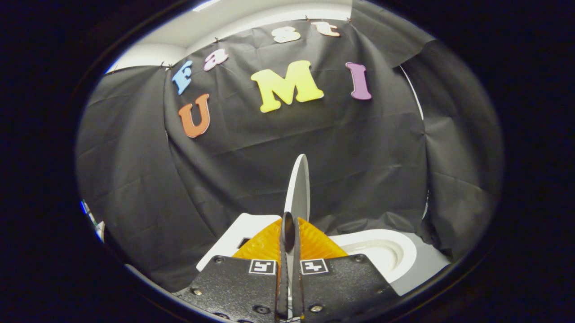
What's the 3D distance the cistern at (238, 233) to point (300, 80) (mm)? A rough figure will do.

~958 millimeters

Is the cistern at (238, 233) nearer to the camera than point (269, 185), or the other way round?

The cistern at (238, 233)

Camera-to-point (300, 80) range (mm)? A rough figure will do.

~758 millimeters

